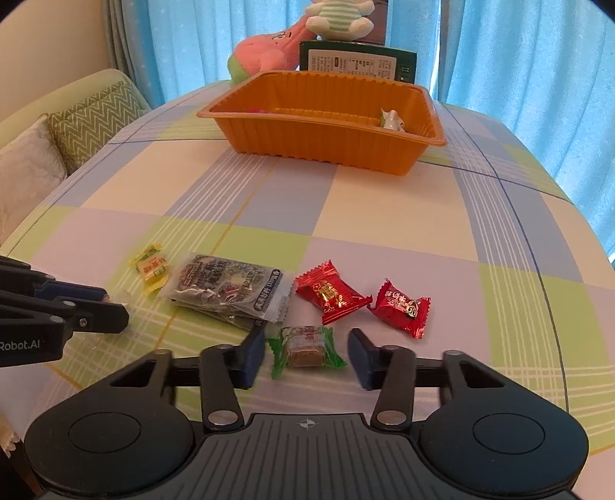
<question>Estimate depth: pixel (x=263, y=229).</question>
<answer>0.239m</answer>
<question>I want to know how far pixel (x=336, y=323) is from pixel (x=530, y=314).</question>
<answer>0.161m</answer>
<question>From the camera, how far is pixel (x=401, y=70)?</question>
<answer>0.387m</answer>
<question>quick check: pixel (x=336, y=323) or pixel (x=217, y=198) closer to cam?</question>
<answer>Pixel (x=336, y=323)</answer>
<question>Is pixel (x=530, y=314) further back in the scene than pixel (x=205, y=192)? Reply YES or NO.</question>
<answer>NO</answer>
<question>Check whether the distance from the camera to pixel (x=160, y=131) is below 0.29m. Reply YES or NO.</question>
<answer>NO</answer>
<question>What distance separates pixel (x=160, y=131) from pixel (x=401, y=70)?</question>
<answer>0.425m</answer>
